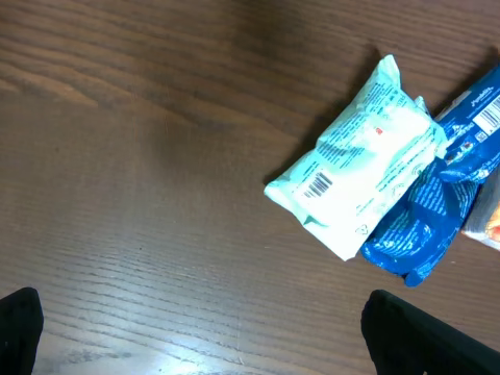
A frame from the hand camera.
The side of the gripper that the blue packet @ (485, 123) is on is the right.
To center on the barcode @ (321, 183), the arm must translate right.
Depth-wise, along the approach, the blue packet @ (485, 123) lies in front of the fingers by sixteen centimetres.
